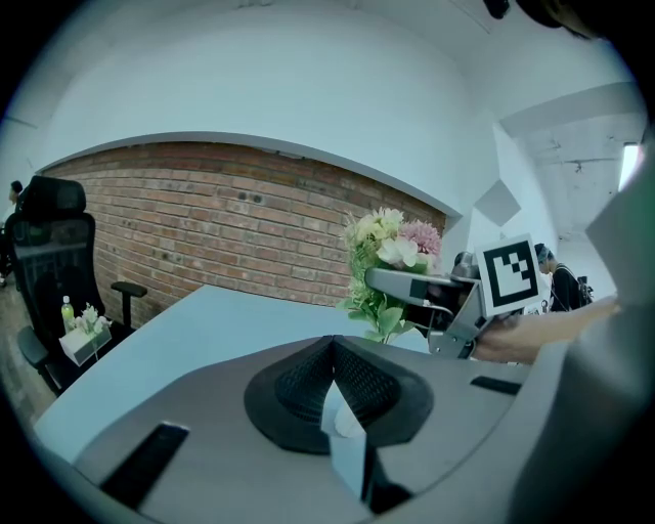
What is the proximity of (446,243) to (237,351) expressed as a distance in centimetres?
112.3

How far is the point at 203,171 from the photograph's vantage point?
0.55 m

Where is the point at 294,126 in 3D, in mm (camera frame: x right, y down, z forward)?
(-140, -525, 486)

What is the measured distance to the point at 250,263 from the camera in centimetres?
66.7

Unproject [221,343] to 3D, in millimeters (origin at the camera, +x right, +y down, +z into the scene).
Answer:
(-295, 227, 340)

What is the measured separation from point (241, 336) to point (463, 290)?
519 mm

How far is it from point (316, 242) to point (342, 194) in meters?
0.26

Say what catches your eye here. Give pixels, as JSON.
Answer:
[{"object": "single pale strip", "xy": [345, 432]}]

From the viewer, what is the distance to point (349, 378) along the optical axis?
0.08 m

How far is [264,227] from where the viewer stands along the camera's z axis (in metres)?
0.66

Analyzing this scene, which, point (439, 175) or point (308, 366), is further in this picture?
point (439, 175)

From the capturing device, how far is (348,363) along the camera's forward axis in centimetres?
8.4

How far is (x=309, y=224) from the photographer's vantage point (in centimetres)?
69.4

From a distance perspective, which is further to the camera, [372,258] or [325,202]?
[325,202]

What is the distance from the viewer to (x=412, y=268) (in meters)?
0.16

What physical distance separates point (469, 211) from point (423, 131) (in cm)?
50.3

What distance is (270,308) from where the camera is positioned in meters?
0.61

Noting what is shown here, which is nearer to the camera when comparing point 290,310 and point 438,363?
point 438,363
